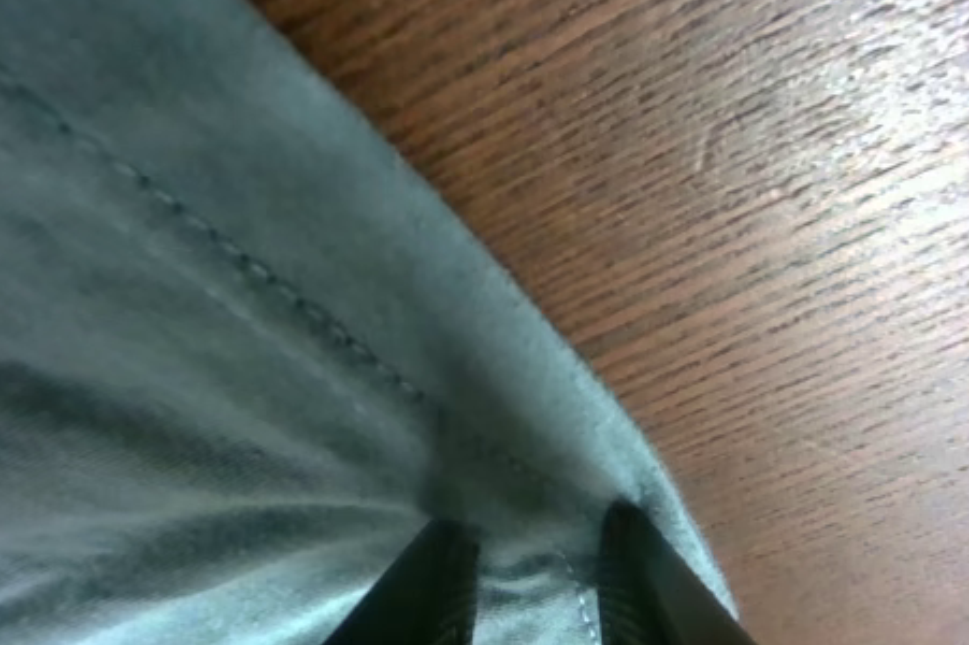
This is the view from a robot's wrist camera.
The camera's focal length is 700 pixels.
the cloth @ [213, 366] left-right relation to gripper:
left
